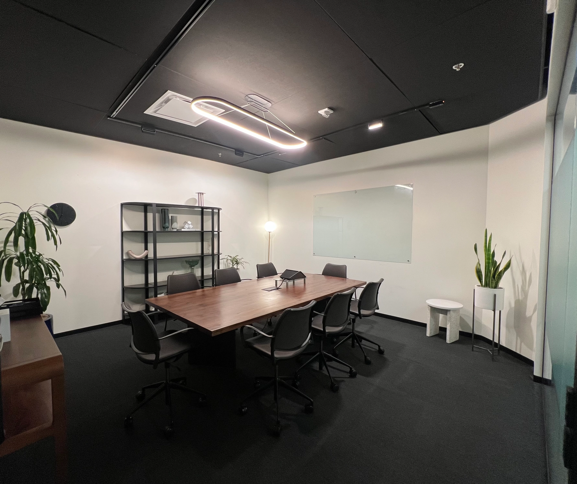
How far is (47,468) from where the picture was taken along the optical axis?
1678 mm

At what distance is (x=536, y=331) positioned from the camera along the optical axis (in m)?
2.75

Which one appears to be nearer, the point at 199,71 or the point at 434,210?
the point at 199,71

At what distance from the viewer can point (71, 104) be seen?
9.77 ft

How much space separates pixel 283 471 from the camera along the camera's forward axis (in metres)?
1.66

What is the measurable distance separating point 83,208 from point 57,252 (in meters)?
0.74

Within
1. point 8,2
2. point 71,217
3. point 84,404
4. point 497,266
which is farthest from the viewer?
point 71,217

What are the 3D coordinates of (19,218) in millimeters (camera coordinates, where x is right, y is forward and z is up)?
(-3120, 2969, 273)

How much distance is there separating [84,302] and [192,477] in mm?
3540

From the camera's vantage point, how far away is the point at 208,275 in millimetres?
5402

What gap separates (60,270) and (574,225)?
499 centimetres

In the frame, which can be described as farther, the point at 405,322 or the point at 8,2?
the point at 405,322

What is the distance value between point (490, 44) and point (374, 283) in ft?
7.99

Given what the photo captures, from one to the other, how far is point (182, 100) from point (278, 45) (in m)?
1.45

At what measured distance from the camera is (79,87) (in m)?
2.62

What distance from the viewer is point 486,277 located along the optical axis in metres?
3.22

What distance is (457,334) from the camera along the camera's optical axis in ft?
12.1

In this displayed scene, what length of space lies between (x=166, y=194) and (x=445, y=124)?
15.6 ft

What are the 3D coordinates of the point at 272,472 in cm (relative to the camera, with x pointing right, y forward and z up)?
(-10, 165, -148)

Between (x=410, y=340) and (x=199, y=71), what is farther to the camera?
(x=410, y=340)

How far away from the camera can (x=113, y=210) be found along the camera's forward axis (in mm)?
4266

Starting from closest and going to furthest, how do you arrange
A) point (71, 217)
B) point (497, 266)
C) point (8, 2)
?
point (8, 2) < point (497, 266) < point (71, 217)

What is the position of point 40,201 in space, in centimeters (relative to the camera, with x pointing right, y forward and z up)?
(-351, 362, 57)
